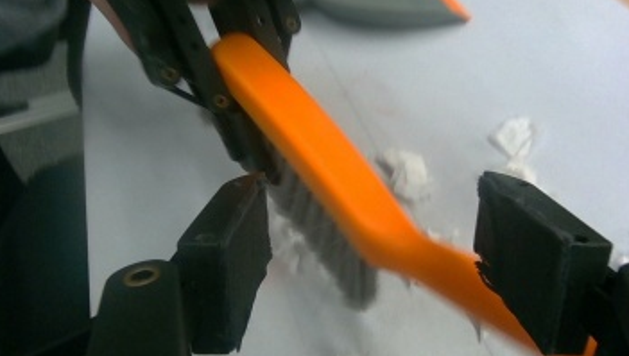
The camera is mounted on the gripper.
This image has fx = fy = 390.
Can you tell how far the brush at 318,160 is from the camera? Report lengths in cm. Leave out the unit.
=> 13.5
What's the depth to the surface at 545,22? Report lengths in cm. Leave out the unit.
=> 34.7
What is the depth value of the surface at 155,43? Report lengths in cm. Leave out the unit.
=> 14.8
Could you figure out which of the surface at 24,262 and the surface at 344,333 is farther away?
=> surface at 24,262
